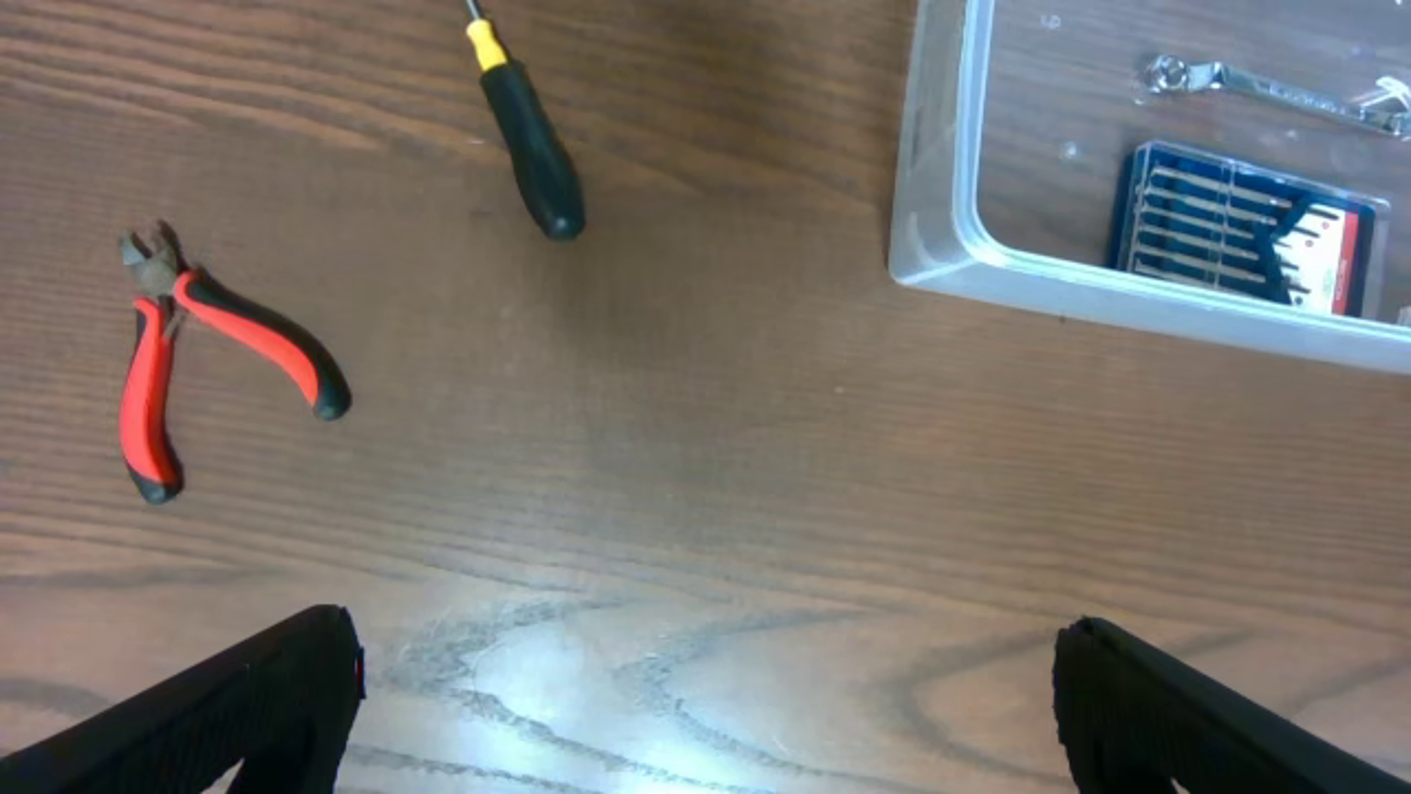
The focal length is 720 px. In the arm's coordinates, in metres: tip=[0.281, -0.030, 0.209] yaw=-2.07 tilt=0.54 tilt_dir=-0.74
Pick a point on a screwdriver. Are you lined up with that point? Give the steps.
Screwdriver: pixel (545, 175)
Going straight down, the gripper lands at: (635, 512)
Gap right in the picture ≈ -0.041 m
Gap up in the picture ≈ 0.142 m
Picture right, in the arm's axes = (cos(yaw), sin(yaw)) = (cos(-2.07), sin(-2.07)) = (-0.479, -0.878)
Picture up, in the arm's axes = (-sin(yaw), cos(yaw)) = (0.878, -0.479)
Move = gap right × picture right + gap up × picture up = -0.041 × (-0.479, -0.878) + 0.142 × (0.878, -0.479) = (0.144, -0.032) m
New position = tip + move = (0.281, -0.030) + (0.144, -0.032) = (0.425, -0.062) m
Distance to move = √(0.144² + (-0.032)²) = 0.148 m
Lined up (within 0.02 m)? 0.148 ≥ 0.02, so no
